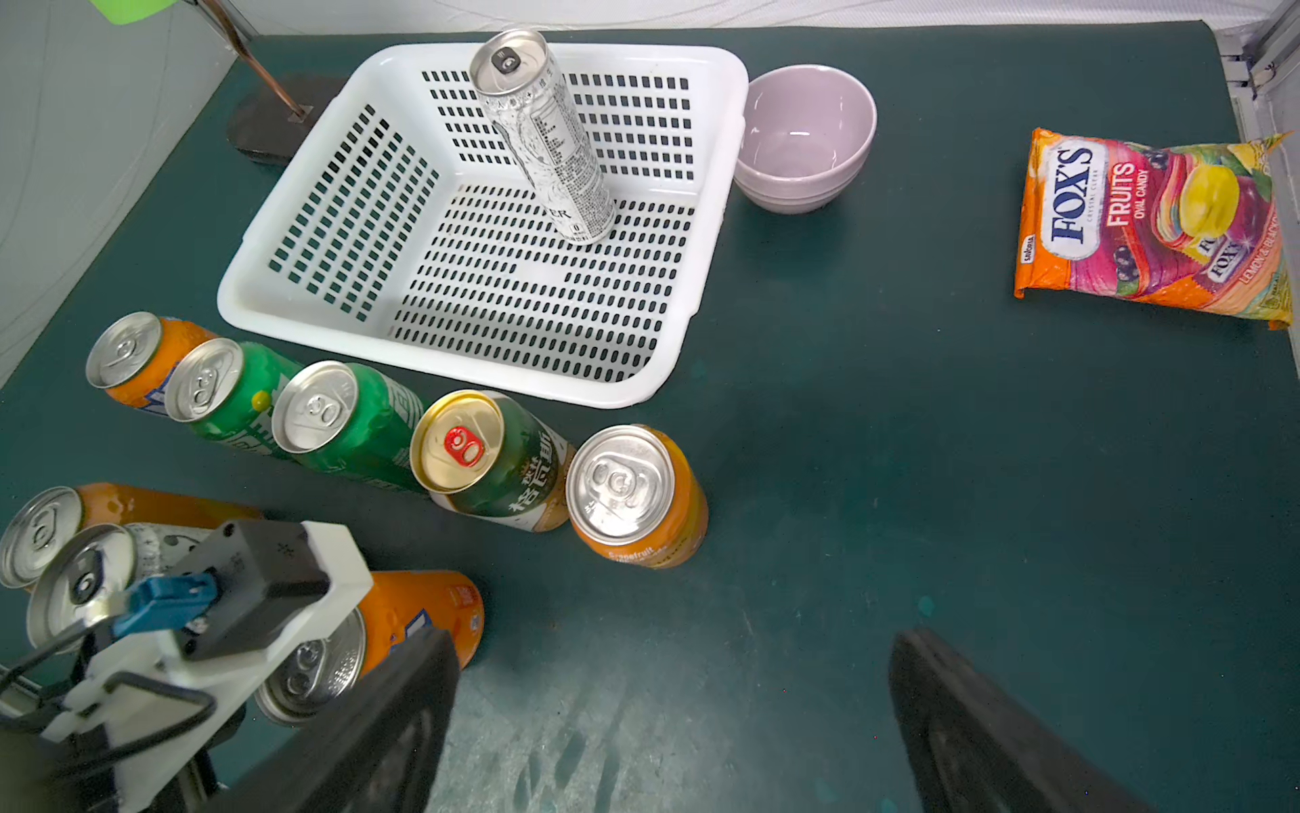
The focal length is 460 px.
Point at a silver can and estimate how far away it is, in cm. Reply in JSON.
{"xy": [516, 77], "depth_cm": 29.2}
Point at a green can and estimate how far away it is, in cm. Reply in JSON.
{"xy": [227, 382], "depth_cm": 29.0}
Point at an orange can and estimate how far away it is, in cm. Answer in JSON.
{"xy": [638, 509], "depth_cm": 21.7}
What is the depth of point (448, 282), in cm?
43.8
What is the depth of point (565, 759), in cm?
28.7
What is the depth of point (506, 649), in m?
0.32
